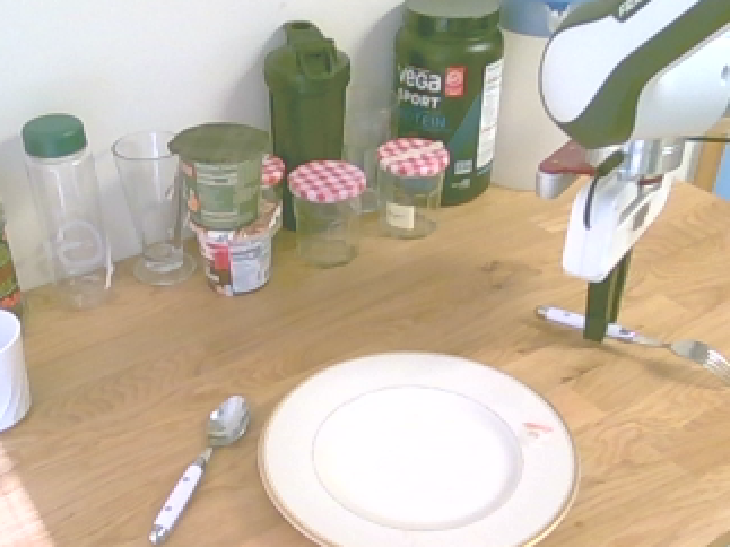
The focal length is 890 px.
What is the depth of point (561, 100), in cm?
62.1
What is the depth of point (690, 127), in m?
0.63
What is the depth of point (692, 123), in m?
0.62
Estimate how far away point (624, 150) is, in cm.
73.1
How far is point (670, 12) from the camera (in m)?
0.53
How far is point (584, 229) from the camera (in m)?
0.72
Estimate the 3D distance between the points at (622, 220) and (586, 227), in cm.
5.3
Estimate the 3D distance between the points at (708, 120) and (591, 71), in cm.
10.2
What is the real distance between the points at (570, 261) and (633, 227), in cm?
9.0
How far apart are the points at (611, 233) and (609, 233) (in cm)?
0.7
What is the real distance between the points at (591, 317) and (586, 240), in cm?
13.9
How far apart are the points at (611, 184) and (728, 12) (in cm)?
23.9
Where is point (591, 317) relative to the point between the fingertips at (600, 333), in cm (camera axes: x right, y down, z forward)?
-1.5, -1.4, -2.0
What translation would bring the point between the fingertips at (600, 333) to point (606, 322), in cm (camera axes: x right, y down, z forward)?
-0.2, -1.0, -2.7
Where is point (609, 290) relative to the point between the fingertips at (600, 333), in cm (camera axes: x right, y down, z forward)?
-0.7, -3.8, -4.9
